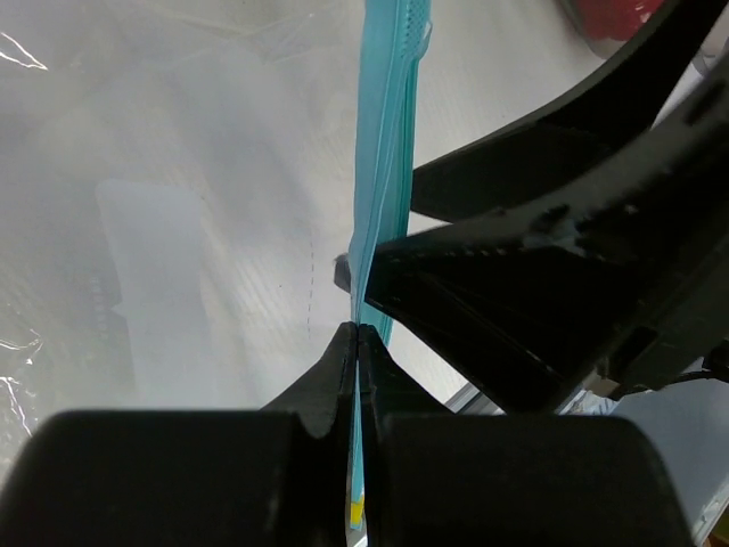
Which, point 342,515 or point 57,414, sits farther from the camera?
point 57,414

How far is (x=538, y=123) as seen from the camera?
0.505 feet

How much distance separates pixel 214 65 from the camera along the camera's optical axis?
21.0 cm

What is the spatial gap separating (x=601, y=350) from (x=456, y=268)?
4.2 cm

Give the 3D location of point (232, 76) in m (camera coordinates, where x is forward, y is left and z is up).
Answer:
(0.215, 0.065, 0.098)

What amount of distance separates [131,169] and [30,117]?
0.04m

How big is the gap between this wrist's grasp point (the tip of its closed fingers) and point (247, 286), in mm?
110

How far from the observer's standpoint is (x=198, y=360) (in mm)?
232

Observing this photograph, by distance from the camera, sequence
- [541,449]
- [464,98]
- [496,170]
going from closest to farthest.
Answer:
[541,449]
[496,170]
[464,98]

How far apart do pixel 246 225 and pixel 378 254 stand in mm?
119

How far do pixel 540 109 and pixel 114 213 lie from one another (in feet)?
0.60

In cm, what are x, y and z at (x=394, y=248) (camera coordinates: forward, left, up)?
(13.1, -0.8, 0.8)

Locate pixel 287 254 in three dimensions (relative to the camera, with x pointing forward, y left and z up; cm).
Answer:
(24.7, 4.4, 1.3)

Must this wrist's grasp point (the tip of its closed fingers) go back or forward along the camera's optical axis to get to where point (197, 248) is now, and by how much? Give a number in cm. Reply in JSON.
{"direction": "forward", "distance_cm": 7.2}

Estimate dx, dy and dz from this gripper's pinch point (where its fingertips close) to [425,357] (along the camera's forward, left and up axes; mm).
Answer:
(167, -44, -37)

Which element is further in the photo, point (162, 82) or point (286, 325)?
point (286, 325)

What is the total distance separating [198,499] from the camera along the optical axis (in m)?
0.03

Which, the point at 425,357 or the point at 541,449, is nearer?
the point at 541,449

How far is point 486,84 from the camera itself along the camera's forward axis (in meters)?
0.30

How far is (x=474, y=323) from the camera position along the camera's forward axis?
129 millimetres

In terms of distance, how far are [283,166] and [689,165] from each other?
19.1 cm

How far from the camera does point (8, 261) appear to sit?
0.18 meters

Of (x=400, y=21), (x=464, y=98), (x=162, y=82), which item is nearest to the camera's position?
(x=400, y=21)

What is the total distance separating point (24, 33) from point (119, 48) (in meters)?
0.03

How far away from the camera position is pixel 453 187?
0.592ft

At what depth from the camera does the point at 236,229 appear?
23.0 cm

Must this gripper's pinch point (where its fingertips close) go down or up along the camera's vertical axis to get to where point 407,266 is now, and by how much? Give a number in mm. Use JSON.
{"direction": "up", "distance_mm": 23}
